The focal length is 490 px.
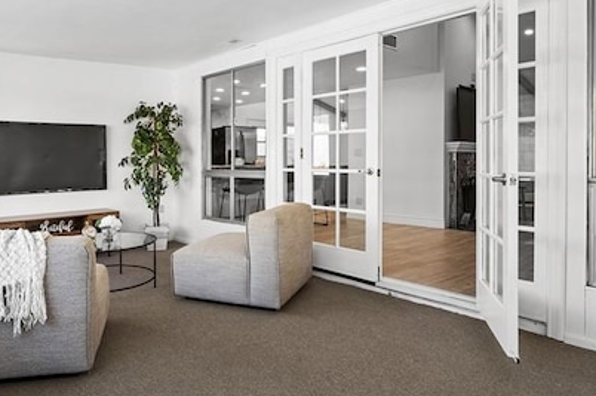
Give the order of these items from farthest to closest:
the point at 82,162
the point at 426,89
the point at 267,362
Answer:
the point at 426,89 → the point at 82,162 → the point at 267,362

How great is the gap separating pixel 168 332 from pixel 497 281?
1.95m

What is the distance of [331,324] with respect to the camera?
128 inches

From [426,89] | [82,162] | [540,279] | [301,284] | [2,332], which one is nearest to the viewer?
[2,332]

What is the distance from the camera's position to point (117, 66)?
5.73 m

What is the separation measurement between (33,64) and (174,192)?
230 cm

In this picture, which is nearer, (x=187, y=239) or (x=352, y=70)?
(x=352, y=70)

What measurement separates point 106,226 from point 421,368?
9.42 feet

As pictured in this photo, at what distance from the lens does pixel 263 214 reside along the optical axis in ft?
11.5

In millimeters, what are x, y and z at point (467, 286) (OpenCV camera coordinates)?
(1287, 679, 4063)

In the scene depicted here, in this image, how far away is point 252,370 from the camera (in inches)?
99.0

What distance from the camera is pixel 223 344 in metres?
2.81

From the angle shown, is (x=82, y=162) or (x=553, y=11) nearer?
(x=553, y=11)

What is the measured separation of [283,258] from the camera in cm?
345

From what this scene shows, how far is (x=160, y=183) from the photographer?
19.0 feet

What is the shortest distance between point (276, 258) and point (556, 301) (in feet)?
5.47

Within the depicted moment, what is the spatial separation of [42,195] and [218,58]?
8.46 feet

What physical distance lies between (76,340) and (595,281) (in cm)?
281

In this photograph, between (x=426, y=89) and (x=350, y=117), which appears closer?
(x=350, y=117)

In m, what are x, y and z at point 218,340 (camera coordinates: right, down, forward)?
(-0.48, 0.83, 2.88)

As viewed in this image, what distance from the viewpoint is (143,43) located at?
4.78 m

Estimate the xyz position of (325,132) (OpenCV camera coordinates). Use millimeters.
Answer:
(223, -582, 4339)

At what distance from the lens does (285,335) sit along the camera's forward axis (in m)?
3.00
